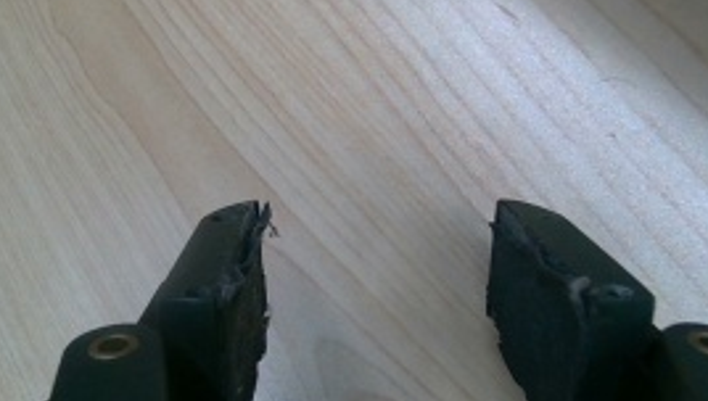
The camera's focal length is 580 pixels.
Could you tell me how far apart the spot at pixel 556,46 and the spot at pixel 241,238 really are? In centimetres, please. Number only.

8.4

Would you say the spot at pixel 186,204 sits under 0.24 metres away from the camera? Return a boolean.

true

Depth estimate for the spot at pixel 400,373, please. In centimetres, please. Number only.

12.5

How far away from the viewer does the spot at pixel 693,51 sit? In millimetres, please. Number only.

120

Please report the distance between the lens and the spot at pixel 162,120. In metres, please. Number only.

0.158

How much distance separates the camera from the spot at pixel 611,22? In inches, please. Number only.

5.0

